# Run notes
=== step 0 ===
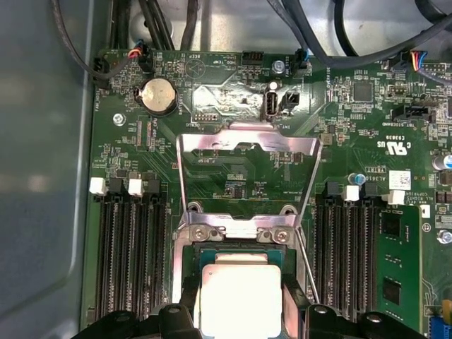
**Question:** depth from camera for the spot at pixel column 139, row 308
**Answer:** 0.158 m

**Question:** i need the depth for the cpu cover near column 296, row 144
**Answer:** 0.164 m

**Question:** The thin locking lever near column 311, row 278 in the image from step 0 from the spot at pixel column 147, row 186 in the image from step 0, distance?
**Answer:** 0.105 m

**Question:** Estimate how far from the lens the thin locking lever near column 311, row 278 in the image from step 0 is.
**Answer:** 0.159 m

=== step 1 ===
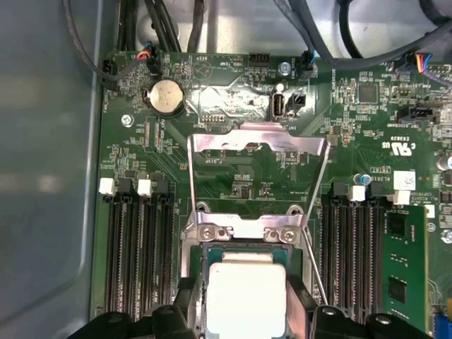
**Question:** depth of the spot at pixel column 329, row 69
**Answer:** 0.172 m

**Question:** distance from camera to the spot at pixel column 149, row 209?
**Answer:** 0.163 m

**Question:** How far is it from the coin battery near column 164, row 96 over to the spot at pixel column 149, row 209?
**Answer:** 0.067 m

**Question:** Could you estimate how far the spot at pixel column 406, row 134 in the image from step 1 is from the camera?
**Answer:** 0.170 m

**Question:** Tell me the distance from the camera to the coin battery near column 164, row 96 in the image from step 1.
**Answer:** 0.164 m

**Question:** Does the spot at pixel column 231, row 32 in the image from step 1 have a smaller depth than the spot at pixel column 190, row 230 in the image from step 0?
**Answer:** nope

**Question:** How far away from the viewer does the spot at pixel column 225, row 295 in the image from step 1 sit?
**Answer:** 0.149 m

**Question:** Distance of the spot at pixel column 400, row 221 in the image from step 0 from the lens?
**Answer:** 0.141 m

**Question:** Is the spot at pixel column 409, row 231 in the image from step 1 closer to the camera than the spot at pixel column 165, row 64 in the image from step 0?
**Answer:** yep

